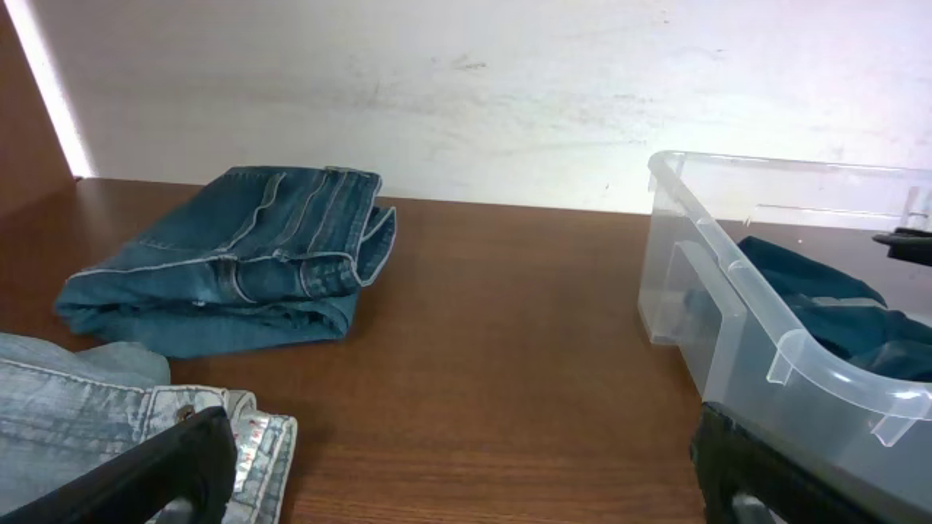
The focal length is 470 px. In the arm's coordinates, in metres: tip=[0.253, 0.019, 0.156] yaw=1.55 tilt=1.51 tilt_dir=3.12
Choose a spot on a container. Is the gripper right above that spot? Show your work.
Container: pixel (852, 414)
Where the gripper would land: below the picture
Gap right in the picture: about 0.146 m
Gap up in the picture: about 0.057 m
Picture right, in the arm's axes = (cos(yaw), sin(yaw)) = (cos(1.55), sin(1.55)) = (0.021, 1.000)
Picture up, in the arm's axes = (-sin(yaw), cos(yaw)) = (-1.000, 0.021)
Move = gap right * picture right + gap up * picture up = 0.146 * (0.021, 1.000) + 0.057 * (-1.000, 0.021) = (-0.054, 0.147) m
Target = tip + move = (0.253, 0.019) + (-0.054, 0.147) = (0.199, 0.166) m
Distance to move = sqrt((-0.054)^2 + 0.147^2) = 0.157 m
Lined up (within 0.02 m)? 0.157 >= 0.02, so no
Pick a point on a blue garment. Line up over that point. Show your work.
Blue garment: pixel (241, 277)
Where the gripper would land: below the picture
Gap right in the picture: about -0.161 m
Gap up in the picture: about 0.230 m
Picture right, in the arm's axes = (cos(yaw), sin(yaw)) = (cos(1.55), sin(1.55)) = (0.021, 1.000)
Picture up, in the arm's axes = (-sin(yaw), cos(yaw)) = (-1.000, 0.021)
Move = gap right * picture right + gap up * picture up = -0.161 * (0.021, 1.000) + 0.230 * (-1.000, 0.021) = (-0.233, -0.156) m
Target = tip + move = (0.253, 0.019) + (-0.233, -0.156) = (0.020, -0.137) m
Distance to move = sqrt((-0.233)^2 + (-0.156)^2) = 0.280 m
Lined up to begin with (within 0.02 m)? 0.280 >= 0.02, so no
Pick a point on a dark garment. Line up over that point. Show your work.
Dark garment: pixel (868, 334)
Where the gripper would land: below the picture
Gap right in the picture: about 0.268 m
Gap up in the picture: about 0.178 m
Picture right, in the arm's axes = (cos(yaw), sin(yaw)) = (cos(1.55), sin(1.55)) = (0.021, 1.000)
Picture up, in the arm's axes = (-sin(yaw), cos(yaw)) = (-1.000, 0.021)
Move = gap right * picture right + gap up * picture up = 0.268 * (0.021, 1.000) + 0.178 * (-1.000, 0.021) = (-0.172, 0.272) m
Target = tip + move = (0.253, 0.019) + (-0.172, 0.272) = (0.081, 0.291) m
Distance to move = sqrt((-0.172)^2 + 0.272^2) = 0.322 m
Lined up to begin with (within 0.02 m)? 0.322 >= 0.02, so no
